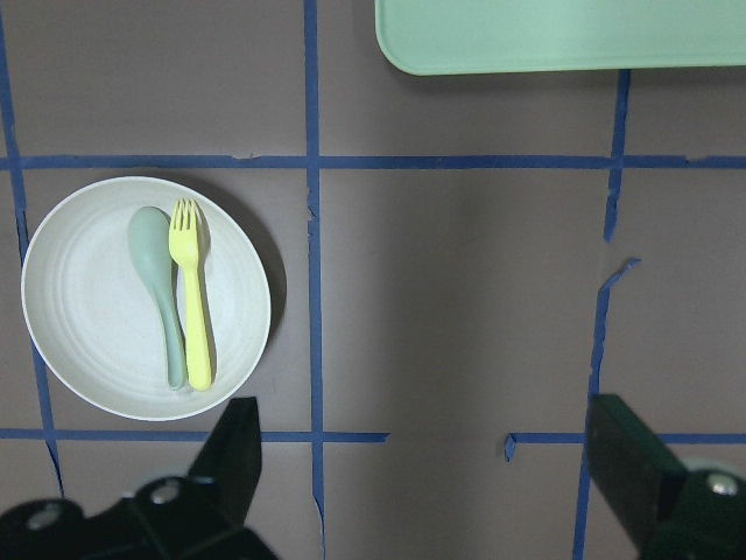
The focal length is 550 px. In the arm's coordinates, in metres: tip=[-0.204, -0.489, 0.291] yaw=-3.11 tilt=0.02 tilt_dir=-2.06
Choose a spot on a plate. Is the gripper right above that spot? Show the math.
Plate: pixel (81, 305)
Going straight down, the gripper lands at: (400, 258)
Offset right in the image ~ -0.265 m
Offset up in the image ~ -0.035 m
Image right, in the arm's axes = (cos(yaw), sin(yaw)) = (cos(-3.11), sin(-3.11)) = (-1.000, -0.032)
Image up, in the arm's axes = (-sin(yaw), cos(yaw)) = (0.032, -1.000)
Move = offset right * image right + offset up * image up = -0.265 * (-1.000, -0.032) + (-0.035) * (0.032, -1.000) = (0.264, 0.043) m
Goal = tip + move = (-0.204, -0.489) + (0.264, 0.043) = (0.060, -0.446) m
Length of the move = sqrt(0.264**2 + 0.043**2) = 0.267 m
Lined up (within 0.02 m)? 0.267 >= 0.02, so no
